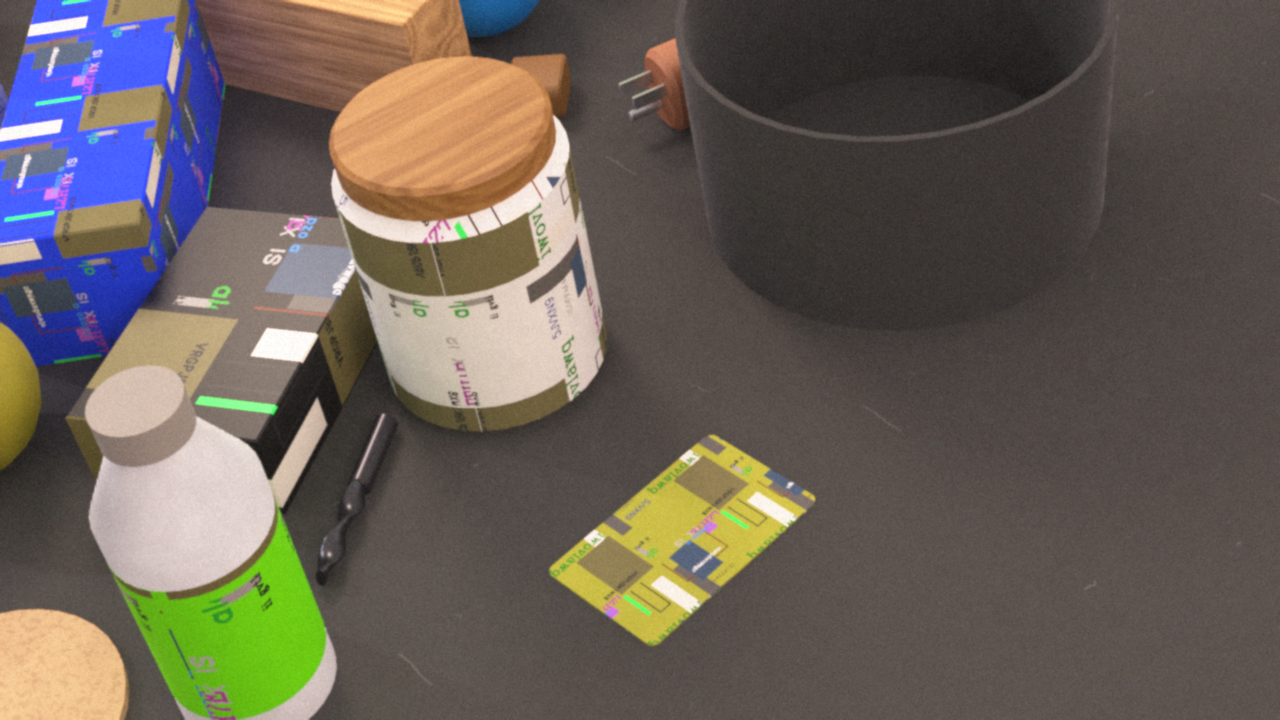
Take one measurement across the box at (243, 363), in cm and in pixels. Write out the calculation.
Real span ≈ 8.9 cm
Edge pixels: (139, 308), (338, 415)
Span in the image = √((338 - 139)² + (415 - 308)²) = 226 px
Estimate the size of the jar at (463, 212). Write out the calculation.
Real span ≈ 14.0 cm
Edge pixels: (417, 63), (529, 421)
Span in the image = √((529 - 417)² + (421 - 63)²) = 375 px
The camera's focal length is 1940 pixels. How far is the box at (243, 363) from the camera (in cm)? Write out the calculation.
Depth = focal length · real span / span in the image = 1940 · 8.9 / 226 = 76.4 cm
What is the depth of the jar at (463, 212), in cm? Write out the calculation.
Depth = focal length · real span / span in the image = 1940 · 14.0 / 375 = 72.4 cm
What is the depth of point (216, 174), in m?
0.891
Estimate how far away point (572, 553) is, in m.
0.696
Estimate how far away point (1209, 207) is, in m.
0.785
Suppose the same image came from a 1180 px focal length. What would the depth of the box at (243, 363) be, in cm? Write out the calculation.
Depth = focal length · real span / span in the image = 1180 · 8.9 / 226 = 46.5 cm
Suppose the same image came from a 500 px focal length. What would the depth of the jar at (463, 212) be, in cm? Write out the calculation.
Depth = focal length · real span / span in the image = 500 · 14.0 / 375 = 18.7 cm
